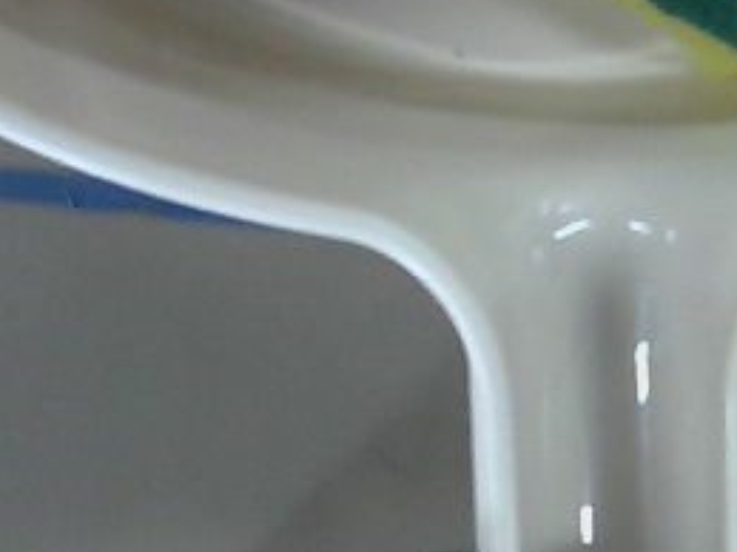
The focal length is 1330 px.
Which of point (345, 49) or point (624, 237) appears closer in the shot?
point (624, 237)

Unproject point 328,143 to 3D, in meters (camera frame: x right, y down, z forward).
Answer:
(-0.005, -0.016, 0.167)

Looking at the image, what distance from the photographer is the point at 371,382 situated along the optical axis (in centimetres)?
35.2

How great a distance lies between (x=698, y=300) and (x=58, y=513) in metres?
0.248

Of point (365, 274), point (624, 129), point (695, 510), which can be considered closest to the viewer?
point (695, 510)

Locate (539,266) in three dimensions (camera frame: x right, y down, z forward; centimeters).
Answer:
(2.0, -0.1, 15.2)

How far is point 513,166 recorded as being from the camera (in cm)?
16.0

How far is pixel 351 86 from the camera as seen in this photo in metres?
0.190

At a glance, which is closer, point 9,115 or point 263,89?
point 9,115

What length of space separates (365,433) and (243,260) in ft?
0.183

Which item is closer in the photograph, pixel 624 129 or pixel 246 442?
pixel 624 129

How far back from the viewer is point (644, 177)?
15.6 cm

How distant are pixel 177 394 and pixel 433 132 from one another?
0.198 m

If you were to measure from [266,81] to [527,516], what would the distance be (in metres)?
0.074

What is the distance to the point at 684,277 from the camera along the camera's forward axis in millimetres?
148

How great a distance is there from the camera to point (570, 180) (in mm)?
157

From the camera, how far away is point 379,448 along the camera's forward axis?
352mm

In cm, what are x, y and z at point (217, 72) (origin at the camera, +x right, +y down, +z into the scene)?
(-2.0, -2.7, 18.5)

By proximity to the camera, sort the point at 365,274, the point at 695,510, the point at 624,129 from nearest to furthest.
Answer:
the point at 695,510, the point at 624,129, the point at 365,274

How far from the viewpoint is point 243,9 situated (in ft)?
0.640

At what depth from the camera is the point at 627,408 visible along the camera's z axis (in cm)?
14.7

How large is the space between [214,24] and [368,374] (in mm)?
172
